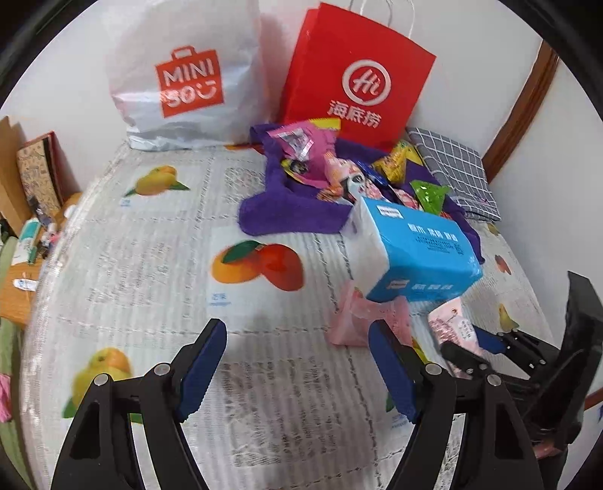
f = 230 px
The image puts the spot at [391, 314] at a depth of 17.8 cm.
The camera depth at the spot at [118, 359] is 12.0 cm.
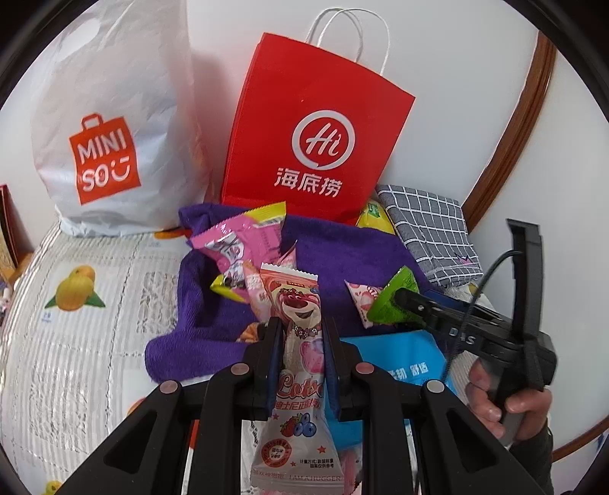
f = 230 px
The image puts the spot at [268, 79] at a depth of 19.8 cm.
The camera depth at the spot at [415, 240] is 38.9 cm.
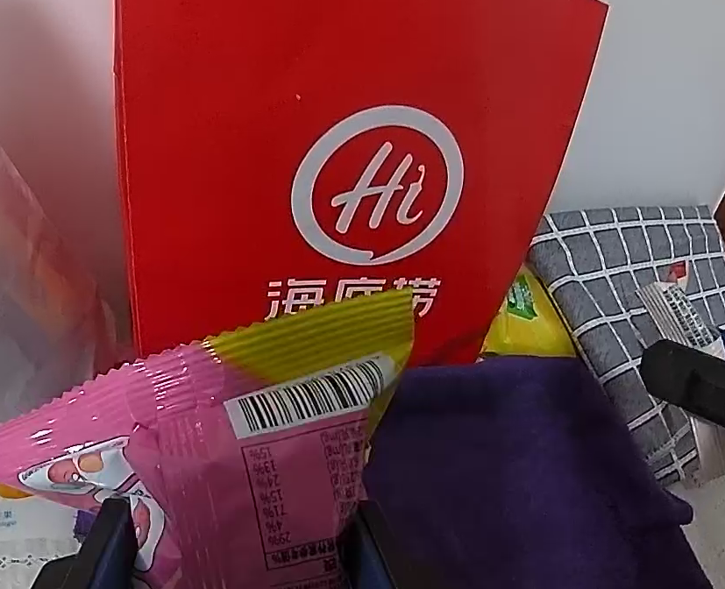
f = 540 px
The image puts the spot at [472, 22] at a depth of 20.7 cm.
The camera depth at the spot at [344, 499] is 9.9 cm.
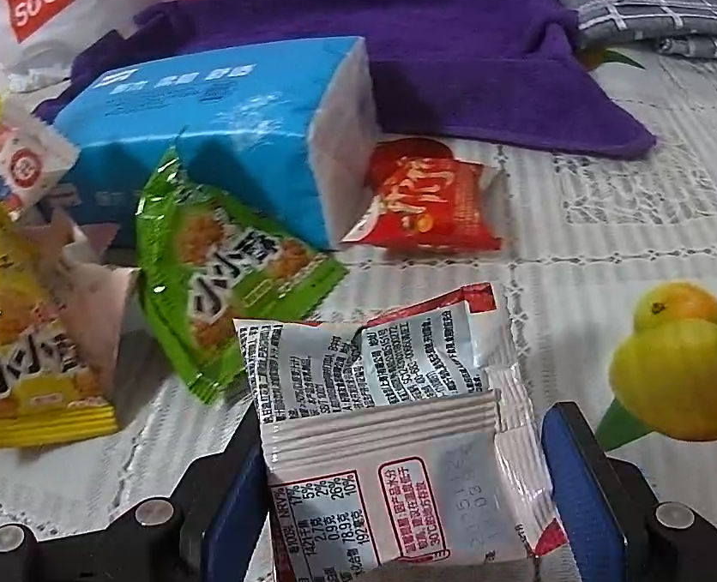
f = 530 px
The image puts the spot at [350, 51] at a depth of 21.0 cm.
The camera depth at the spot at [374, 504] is 9.7 cm.
